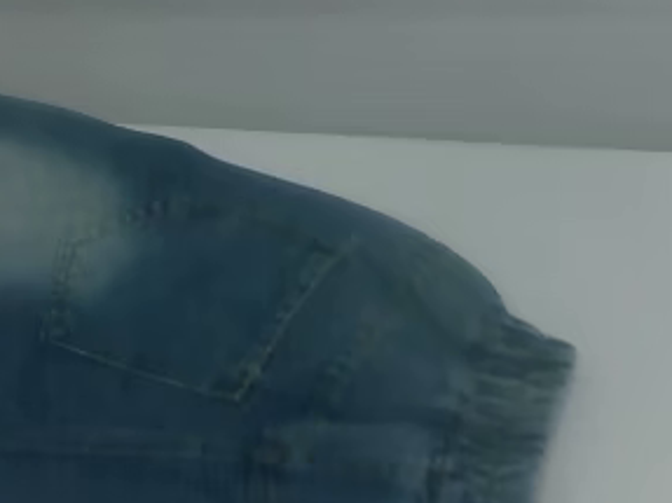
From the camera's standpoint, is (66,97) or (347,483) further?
(66,97)

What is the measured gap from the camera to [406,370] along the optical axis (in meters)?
0.654

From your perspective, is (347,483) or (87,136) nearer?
(347,483)

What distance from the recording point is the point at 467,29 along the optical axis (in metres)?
0.849

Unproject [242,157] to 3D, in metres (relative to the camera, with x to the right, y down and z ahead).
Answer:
(-0.053, -0.053, 0.808)

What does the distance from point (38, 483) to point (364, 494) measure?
0.143 m

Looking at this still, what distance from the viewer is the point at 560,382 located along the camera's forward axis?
0.642 meters

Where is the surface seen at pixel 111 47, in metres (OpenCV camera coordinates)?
(-0.140, -0.127, 0.890)

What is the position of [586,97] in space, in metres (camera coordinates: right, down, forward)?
(0.150, -0.093, 0.865)

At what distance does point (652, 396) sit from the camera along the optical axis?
664 mm

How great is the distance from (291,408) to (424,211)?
0.560ft

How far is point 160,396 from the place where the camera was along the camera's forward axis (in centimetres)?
65.3

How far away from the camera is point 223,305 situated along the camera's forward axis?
69.6cm

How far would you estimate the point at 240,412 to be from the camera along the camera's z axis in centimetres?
64.1

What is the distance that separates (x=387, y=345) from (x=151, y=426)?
11.6 cm

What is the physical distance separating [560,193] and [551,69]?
0.368ft

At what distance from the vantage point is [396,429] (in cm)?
61.5

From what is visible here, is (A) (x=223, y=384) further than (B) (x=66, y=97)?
No

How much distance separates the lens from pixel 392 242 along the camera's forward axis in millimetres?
723

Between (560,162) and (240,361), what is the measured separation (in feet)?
0.769

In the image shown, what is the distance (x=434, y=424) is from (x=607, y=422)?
88 millimetres
